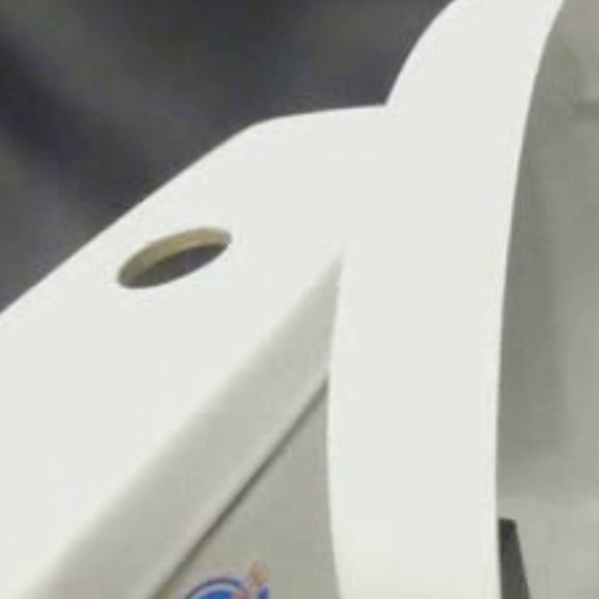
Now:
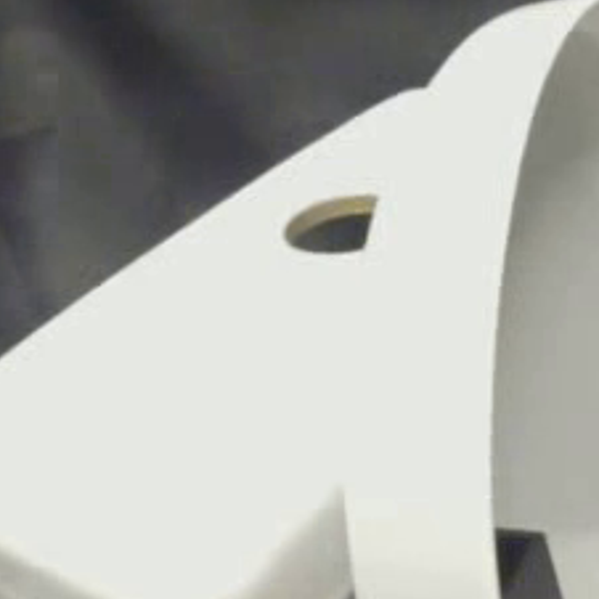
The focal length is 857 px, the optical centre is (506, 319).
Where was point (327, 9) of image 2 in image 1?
[209, 51]
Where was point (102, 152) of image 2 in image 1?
[25, 220]
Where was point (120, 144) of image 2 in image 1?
[41, 210]
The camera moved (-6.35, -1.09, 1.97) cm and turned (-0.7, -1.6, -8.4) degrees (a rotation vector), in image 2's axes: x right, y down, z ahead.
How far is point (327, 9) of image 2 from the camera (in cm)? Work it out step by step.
Same point in image 1: (209, 51)
Lens distortion: too large to triangulate
Depth by eye ≈ 91.8 cm
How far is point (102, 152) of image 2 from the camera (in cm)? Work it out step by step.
Same point in image 1: (25, 220)
Lens distortion: too large to triangulate
Depth by eye ≈ 108.9 cm
